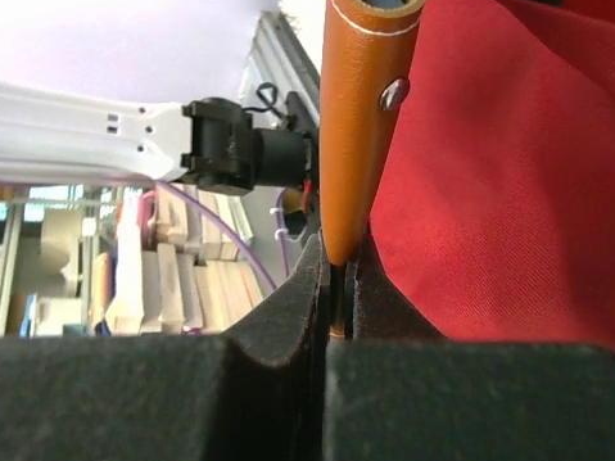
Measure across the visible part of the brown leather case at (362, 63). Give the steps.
Real size ≈ 1.5 cm
Edge pixels: (323, 60), (409, 67)
Size in the image = √((409 − 323)² + (67 − 60)²) = 86 px
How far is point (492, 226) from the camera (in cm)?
23.0
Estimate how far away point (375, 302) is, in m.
0.091
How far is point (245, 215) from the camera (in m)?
0.741
